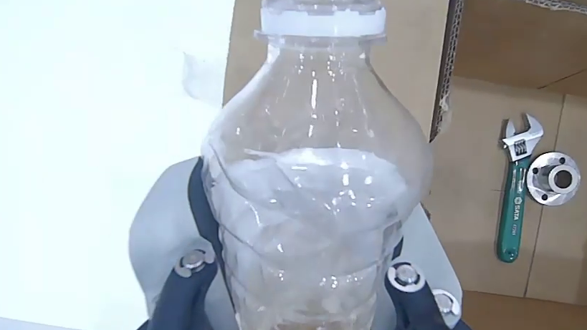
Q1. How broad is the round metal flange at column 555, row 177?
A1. 5.6 cm

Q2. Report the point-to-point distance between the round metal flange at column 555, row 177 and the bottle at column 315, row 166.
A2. 37.0 cm

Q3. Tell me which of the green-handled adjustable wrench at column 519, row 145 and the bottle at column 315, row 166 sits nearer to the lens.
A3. the bottle

